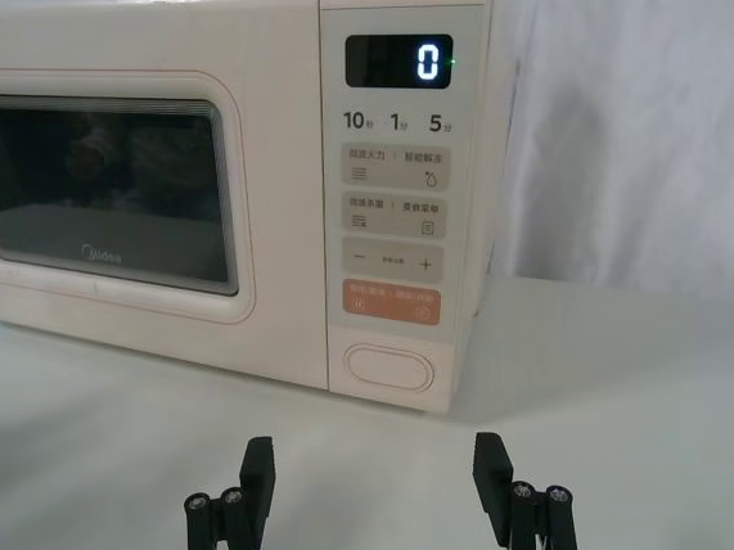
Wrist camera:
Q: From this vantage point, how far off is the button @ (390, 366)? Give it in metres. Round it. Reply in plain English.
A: The button @ (390, 366) is at a depth of 0.32 m.
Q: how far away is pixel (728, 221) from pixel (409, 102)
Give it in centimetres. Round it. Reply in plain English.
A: A straight line from pixel (409, 102) to pixel (728, 221) would be 46 cm long.
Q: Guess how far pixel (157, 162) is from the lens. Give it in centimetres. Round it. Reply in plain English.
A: From where the picture was taken, pixel (157, 162) is about 31 cm away.
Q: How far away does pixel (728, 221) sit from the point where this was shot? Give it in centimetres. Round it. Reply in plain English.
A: Relative to the camera, pixel (728, 221) sits at a depth of 54 cm.
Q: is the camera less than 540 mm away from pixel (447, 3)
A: yes
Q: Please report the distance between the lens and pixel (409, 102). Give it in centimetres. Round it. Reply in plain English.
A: The range from the camera to pixel (409, 102) is 25 cm.
